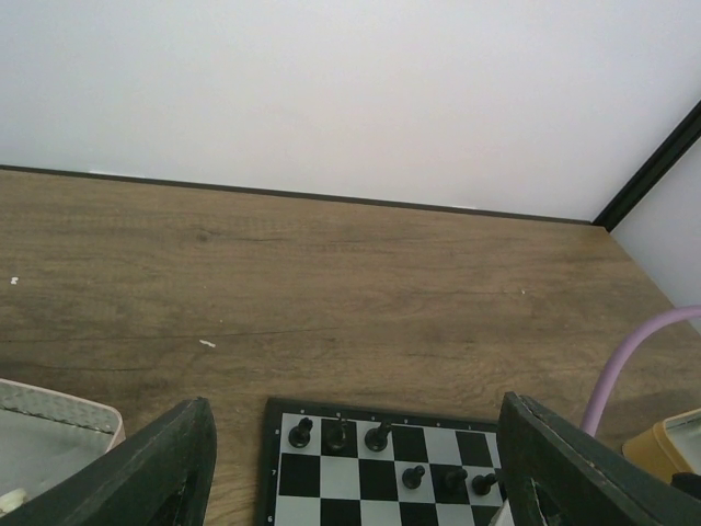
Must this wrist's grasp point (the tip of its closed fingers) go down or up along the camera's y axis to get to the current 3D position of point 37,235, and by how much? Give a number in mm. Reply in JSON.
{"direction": "up", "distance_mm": 67}

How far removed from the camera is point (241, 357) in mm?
401

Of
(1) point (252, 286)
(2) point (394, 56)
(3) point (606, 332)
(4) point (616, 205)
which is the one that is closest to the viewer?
(1) point (252, 286)

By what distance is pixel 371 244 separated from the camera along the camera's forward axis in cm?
57.7

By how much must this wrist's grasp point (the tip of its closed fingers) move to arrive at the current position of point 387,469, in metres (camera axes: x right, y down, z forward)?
(0.026, 0.132, 0.255)

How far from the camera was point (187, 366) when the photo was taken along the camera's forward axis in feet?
1.24

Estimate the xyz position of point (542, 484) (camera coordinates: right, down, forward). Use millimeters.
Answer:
(33, 38, 75)

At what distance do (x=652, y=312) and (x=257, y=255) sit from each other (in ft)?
1.99

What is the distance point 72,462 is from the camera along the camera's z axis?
302 mm

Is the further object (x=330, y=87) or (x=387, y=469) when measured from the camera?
(x=330, y=87)

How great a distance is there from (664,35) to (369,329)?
589 millimetres

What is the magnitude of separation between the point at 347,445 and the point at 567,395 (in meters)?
0.29

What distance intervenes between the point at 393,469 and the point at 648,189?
75.1cm

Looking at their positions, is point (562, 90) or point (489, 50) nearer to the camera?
point (489, 50)

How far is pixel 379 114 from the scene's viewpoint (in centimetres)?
58.2

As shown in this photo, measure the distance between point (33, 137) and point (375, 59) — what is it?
41.3 centimetres

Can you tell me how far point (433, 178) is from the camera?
27.06 inches

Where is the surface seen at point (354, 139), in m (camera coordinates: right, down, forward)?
(-0.001, -0.177, 0.600)

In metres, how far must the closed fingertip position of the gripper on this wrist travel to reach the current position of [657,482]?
0.06

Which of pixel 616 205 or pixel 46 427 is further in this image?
pixel 616 205

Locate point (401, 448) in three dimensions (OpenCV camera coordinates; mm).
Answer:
(40, 156, 366)

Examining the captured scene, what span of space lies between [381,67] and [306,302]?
307mm

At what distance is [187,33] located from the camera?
454 mm

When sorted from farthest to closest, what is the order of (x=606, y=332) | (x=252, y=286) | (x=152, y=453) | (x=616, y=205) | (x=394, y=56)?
1. (x=616, y=205)
2. (x=606, y=332)
3. (x=394, y=56)
4. (x=252, y=286)
5. (x=152, y=453)

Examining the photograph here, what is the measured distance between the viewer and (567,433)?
7.1 cm

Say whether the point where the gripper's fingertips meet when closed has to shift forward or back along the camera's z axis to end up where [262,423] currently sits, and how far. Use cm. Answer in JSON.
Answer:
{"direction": "forward", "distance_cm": 26.9}

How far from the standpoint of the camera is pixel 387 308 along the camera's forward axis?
19.80 inches
